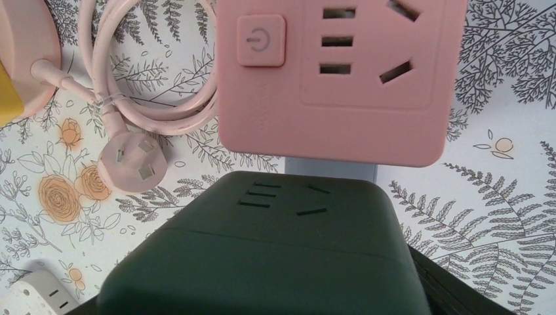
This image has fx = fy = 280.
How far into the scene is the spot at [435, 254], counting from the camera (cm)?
15.9 cm

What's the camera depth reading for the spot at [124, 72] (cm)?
17.8 cm

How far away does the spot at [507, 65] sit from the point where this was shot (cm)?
13.1 cm

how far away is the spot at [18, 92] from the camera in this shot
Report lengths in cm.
16.6 cm

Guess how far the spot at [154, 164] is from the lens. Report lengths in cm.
16.9 cm

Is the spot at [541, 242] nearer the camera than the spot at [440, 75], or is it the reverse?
The spot at [440, 75]

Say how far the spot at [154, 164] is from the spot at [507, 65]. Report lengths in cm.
19.3 cm

